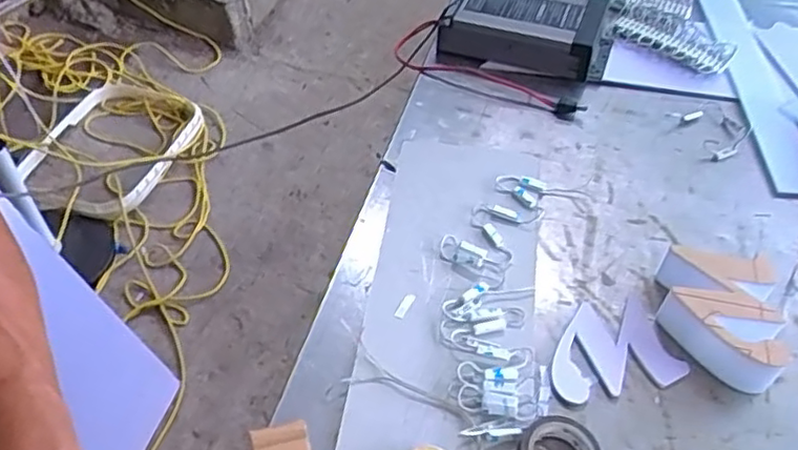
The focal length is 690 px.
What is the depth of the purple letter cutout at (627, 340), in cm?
55.5
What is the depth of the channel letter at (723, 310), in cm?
55.7
